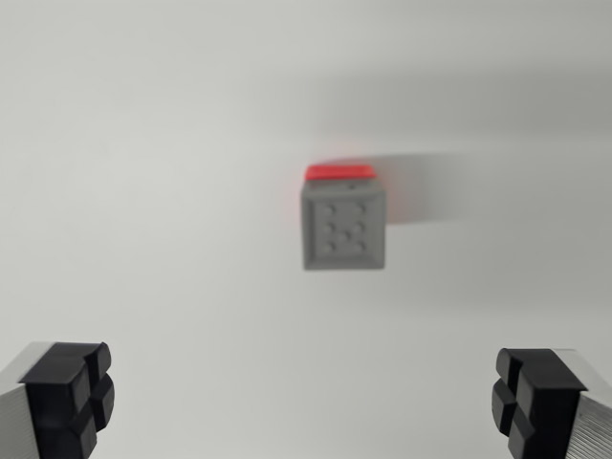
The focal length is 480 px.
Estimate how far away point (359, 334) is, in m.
0.44
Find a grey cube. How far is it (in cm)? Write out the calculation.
Location: (342, 210)
Opposite edges: (343, 180), (345, 268)
Apparent span = sqrt((345 - 343)**2 + (268 - 180)**2) = 88 px
True span ~ 6.3 cm
Distance from the camera = focal length * true span / apparent span = 480 * 6.3 / 88 = 34.4 cm
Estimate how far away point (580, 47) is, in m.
0.38
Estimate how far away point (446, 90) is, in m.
0.39
